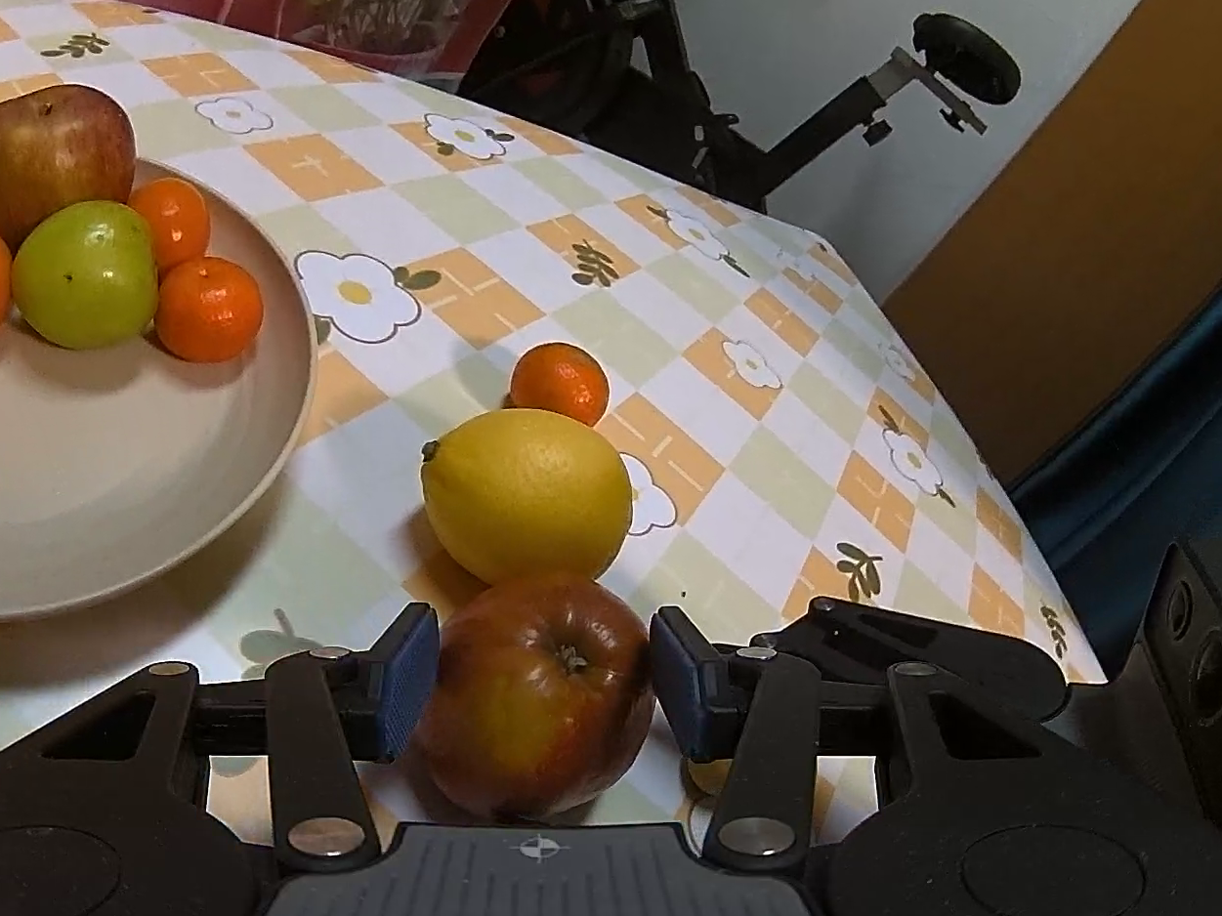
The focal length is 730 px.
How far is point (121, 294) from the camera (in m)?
0.184
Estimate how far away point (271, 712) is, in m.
0.084
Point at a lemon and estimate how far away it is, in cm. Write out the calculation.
Location: (526, 491)
Edge pixels: (425, 500), (630, 488)
Span in the image = √((630 - 425)² + (500 - 488)²) = 205 px
Actual span ≈ 6.0 cm
Depth = focal length × actual span / span in the image = 730 × 6.0 / 205 = 21.4 cm
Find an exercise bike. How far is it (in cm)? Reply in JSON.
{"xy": [553, 64], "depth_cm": 129.3}
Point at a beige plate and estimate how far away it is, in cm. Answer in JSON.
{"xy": [48, 478], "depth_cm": 17.0}
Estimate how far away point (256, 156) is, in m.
0.319
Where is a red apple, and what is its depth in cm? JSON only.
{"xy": [536, 717], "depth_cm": 13.9}
